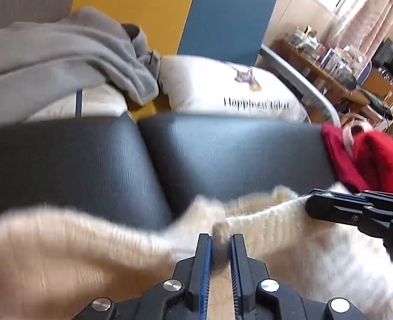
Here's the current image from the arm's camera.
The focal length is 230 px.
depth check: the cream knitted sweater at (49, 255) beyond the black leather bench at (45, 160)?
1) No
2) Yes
1
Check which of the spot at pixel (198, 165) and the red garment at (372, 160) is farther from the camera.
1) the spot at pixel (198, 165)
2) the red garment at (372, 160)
2
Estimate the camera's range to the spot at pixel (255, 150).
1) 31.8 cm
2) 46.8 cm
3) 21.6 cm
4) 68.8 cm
1
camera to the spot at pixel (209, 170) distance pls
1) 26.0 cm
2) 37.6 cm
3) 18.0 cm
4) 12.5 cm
1
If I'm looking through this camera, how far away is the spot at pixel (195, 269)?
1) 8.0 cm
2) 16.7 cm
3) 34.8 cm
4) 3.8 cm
1
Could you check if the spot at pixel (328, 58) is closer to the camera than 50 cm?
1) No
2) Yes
1
